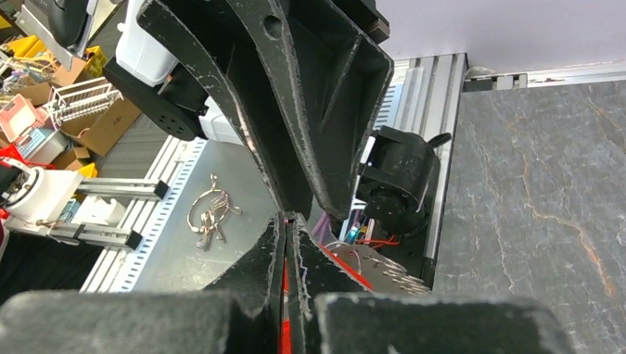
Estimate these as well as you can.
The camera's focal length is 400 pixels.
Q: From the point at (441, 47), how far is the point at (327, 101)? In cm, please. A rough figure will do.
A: approximately 57 centimetres
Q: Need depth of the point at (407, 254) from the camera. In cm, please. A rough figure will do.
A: approximately 50 centimetres
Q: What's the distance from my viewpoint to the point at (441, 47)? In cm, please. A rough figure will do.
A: approximately 67 centimetres
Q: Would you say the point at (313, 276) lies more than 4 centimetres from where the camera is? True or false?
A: true
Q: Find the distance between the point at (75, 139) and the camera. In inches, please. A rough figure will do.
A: approximately 95 inches
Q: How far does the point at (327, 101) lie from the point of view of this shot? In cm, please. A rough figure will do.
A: approximately 17 centimetres
